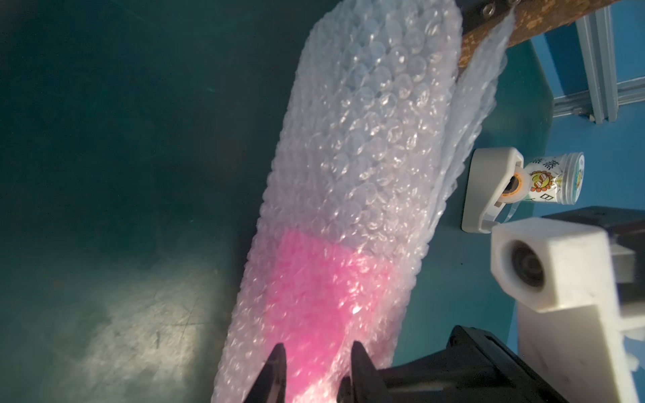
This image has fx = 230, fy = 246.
- If the gripper moves 20 mm in the direction it points, is it still short of the bubble wrap near 377,137, or not? (yes/no)
- yes
- what sideways move puts the gripper in line with the bubble wrap near 377,137?
- 24 mm to the right
- I'm the arm. In my wrist camera, how far is the bubble wrap near 377,137 above or below where I'm pointing?
- 69 mm up
